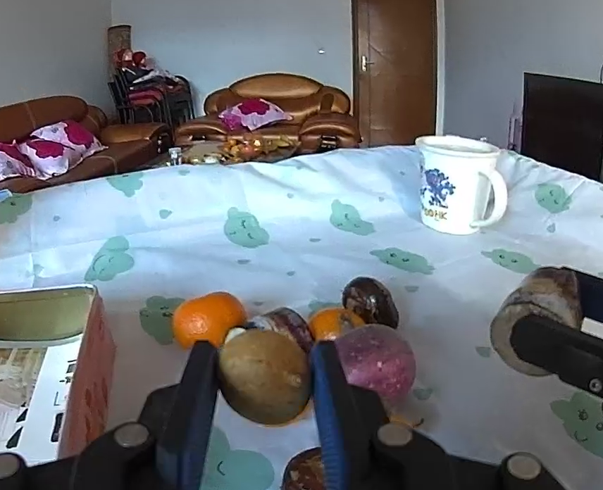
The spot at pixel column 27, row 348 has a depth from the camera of 258 millimeters.
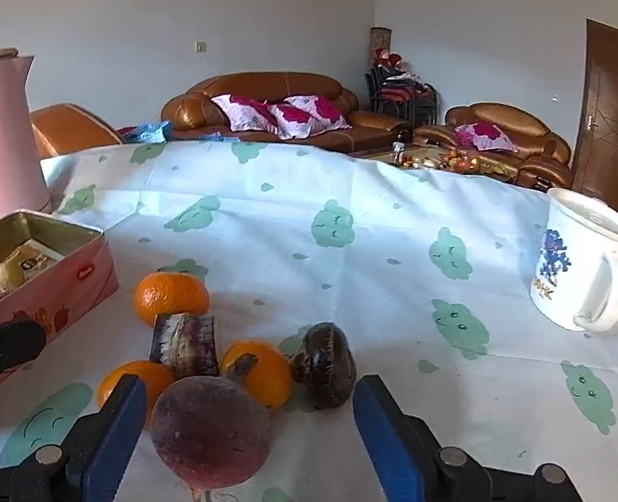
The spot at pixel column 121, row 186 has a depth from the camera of 416 millimeters.
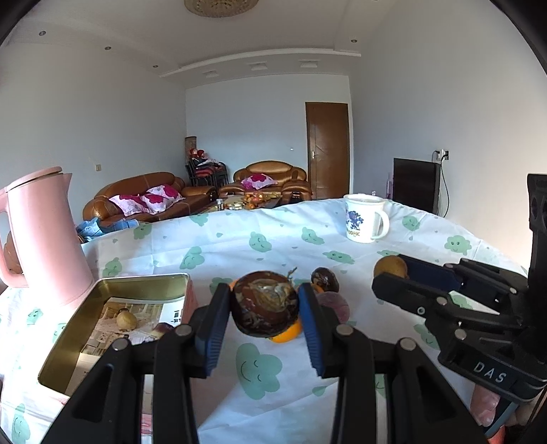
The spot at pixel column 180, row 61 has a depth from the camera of 2806 millimeters.
